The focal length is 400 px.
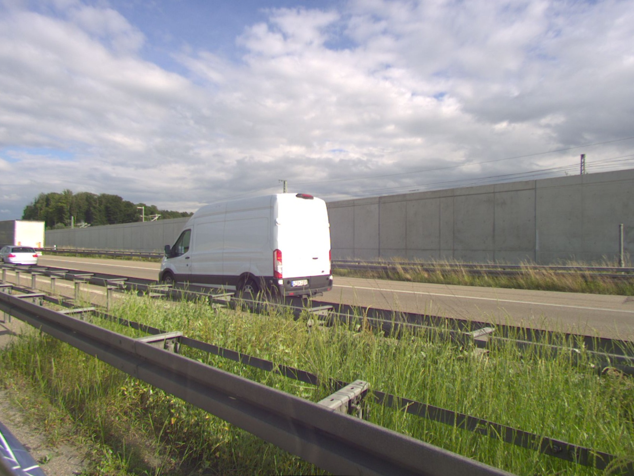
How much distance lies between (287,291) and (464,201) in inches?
742

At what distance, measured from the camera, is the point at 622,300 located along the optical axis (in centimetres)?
1229

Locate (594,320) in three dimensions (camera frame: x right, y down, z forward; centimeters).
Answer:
(593, 171, 851)

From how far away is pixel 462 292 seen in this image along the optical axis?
14162 mm

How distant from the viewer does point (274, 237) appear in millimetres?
8853

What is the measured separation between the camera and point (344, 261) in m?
7.57

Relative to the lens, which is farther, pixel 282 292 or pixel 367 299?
pixel 282 292

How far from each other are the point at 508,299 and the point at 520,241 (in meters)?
11.8

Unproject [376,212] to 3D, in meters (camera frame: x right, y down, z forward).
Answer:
(1.08, -0.44, 7.19)

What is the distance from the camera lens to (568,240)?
20.8 m

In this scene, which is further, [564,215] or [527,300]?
[564,215]

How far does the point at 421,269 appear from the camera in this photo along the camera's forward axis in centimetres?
807

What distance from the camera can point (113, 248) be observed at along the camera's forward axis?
55.3 meters

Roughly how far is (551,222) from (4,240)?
168 ft

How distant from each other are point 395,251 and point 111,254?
46.3 m

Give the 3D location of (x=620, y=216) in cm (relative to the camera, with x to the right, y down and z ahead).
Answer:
(1475, -101, 1938)

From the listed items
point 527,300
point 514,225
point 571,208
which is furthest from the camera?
point 514,225

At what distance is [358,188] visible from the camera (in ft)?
24.6

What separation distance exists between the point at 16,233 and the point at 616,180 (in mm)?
49348

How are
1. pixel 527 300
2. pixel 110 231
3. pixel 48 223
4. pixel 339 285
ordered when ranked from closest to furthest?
pixel 339 285, pixel 527 300, pixel 48 223, pixel 110 231

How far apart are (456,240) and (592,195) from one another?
7288mm

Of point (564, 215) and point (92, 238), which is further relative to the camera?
point (92, 238)

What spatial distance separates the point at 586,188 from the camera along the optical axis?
2030 cm
